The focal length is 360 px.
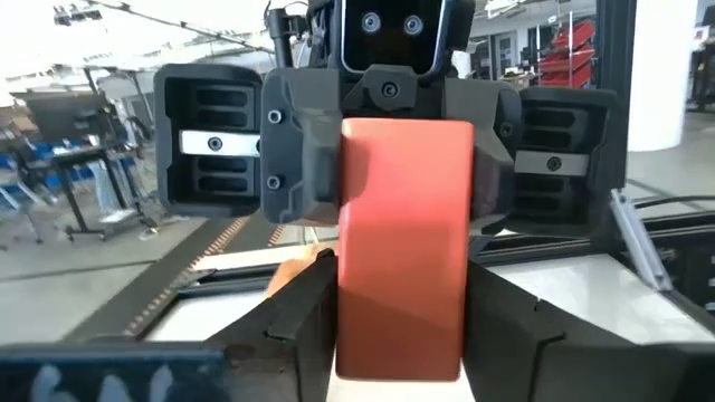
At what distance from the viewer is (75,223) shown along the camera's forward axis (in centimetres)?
387.5

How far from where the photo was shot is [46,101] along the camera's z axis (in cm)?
327.3

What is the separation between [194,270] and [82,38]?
5082mm

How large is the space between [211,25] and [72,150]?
2.11m

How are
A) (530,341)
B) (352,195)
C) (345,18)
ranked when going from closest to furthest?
(530,341)
(352,195)
(345,18)

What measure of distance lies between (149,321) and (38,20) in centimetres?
540.0

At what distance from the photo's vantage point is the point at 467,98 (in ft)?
0.43

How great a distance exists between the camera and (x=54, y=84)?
13.762ft

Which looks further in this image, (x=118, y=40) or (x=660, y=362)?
(x=118, y=40)

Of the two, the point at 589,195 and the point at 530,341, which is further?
the point at 589,195

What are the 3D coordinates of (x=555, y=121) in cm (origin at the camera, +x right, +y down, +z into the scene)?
(8.2, -3.5, 15.1)

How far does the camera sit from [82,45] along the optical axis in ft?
14.00

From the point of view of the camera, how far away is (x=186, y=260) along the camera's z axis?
111.23 inches

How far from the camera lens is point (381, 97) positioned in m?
0.14

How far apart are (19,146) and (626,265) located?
486.8cm

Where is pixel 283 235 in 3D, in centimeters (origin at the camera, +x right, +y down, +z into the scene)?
(-63.9, 25.4, 298.8)

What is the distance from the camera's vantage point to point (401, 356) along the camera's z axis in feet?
0.29

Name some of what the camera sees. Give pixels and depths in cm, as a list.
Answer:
- block (402, 225): 8.6 cm
